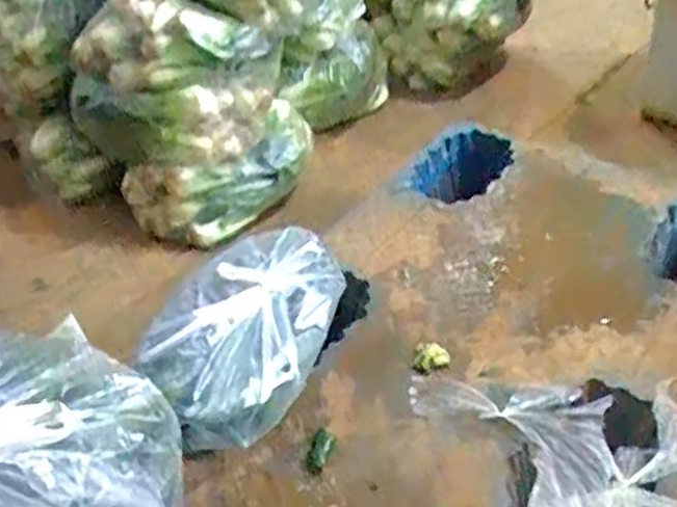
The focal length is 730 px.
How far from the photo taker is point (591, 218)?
1.122m

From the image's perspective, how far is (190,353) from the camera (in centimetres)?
81.5

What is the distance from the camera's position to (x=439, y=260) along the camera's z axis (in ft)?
3.601

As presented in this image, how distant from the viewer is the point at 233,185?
137.2 cm

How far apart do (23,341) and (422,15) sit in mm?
1379

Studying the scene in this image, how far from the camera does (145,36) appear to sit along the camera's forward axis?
1283 millimetres

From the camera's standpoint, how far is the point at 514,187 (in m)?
1.224

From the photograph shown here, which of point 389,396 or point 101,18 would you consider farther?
point 101,18

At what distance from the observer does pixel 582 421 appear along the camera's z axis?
2.569 feet

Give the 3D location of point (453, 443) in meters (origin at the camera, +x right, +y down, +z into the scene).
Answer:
(0.132, 0.217, 0.830)

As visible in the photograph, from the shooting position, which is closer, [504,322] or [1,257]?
[504,322]

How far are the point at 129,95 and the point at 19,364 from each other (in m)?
0.784

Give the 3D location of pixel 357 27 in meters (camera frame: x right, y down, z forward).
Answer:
(0.043, -0.521, 1.676)

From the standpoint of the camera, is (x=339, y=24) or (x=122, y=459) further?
(x=339, y=24)

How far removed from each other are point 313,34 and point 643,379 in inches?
41.10

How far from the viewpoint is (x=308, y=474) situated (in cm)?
80.1

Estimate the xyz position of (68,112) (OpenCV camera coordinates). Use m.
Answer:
(-0.524, -0.273, 1.408)

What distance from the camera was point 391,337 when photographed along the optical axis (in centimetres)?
95.8

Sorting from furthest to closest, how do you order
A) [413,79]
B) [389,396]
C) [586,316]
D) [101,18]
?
1. [413,79]
2. [101,18]
3. [586,316]
4. [389,396]

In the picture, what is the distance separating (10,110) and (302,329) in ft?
3.496

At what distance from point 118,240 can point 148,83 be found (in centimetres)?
30.1

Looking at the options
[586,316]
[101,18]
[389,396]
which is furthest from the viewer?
[101,18]

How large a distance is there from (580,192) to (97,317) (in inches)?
33.10
